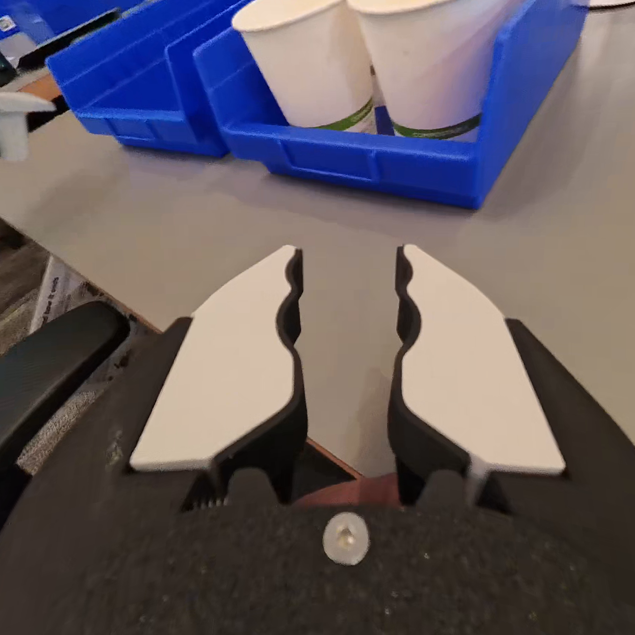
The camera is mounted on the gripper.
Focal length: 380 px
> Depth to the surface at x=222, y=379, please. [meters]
approximately 0.080 m
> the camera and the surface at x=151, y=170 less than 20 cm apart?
nope
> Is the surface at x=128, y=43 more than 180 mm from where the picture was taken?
yep
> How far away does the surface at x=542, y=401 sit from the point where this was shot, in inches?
approximately 2.8 in
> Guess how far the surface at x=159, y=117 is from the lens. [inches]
approximately 13.3 in
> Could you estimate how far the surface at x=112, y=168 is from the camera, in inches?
approximately 17.0 in
